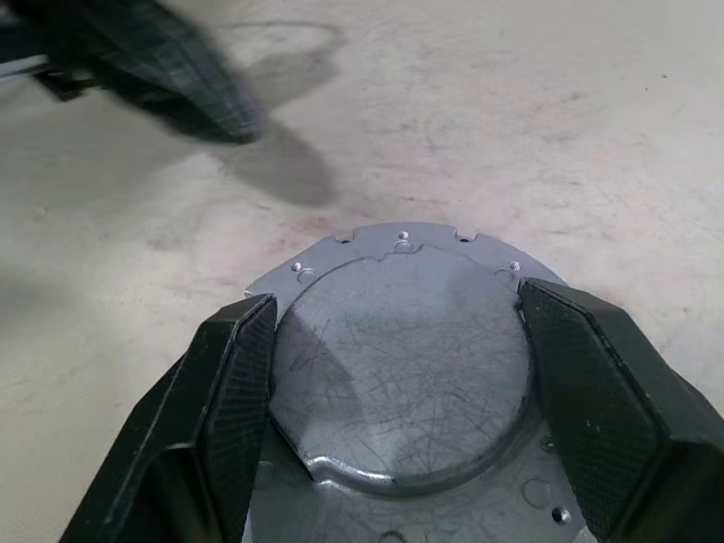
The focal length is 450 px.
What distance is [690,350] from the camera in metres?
0.12

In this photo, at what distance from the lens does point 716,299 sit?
0.421ft

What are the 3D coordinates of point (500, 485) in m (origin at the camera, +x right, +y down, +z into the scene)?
(0.026, 0.039, 0.079)

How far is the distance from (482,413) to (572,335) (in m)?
0.02

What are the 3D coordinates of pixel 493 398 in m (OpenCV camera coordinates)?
(0.027, 0.025, 0.087)

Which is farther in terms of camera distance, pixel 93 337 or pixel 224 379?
pixel 93 337

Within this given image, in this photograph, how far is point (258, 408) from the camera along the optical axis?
0.270 feet

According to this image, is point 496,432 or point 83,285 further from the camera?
point 83,285

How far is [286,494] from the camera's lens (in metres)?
0.08

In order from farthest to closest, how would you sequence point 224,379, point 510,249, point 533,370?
point 510,249
point 533,370
point 224,379

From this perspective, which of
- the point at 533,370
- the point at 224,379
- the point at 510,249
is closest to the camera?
the point at 224,379

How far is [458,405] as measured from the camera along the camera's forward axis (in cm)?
8.7

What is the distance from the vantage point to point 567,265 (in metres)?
0.14

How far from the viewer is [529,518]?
0.08m

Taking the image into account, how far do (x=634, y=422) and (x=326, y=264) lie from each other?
74 mm

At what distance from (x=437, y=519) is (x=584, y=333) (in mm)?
41

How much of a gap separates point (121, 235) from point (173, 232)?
0.02 meters

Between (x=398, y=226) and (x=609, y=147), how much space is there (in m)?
0.10

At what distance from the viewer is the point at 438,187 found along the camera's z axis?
166mm

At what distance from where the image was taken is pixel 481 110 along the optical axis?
0.19m

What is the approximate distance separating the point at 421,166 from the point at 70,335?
0.14 metres

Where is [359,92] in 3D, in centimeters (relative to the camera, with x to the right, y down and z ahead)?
(0.2, -8.3, 20.6)

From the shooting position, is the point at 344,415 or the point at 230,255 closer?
the point at 344,415
